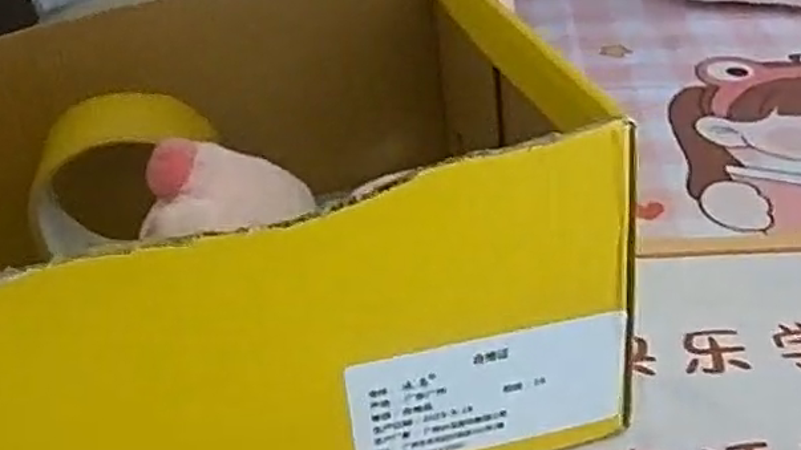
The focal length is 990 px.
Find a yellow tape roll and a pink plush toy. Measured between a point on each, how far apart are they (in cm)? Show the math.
Yellow tape roll: at (132, 117), depth ≈ 39.0 cm
Pink plush toy: at (205, 189), depth ≈ 33.7 cm
Difference in the image plane ≈ 6.1 cm
Depth difference = 39.0 − 33.7 = 5.3 cm
Total distance = √(difference in the image plane² + depth difference²) = √(6.1² + 5.3²) = 8.1 cm
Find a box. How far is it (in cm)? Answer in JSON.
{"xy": [116, 404], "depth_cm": 27.1}
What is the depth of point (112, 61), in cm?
41.6
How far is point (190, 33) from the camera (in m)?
0.420
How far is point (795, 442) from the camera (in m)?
0.324
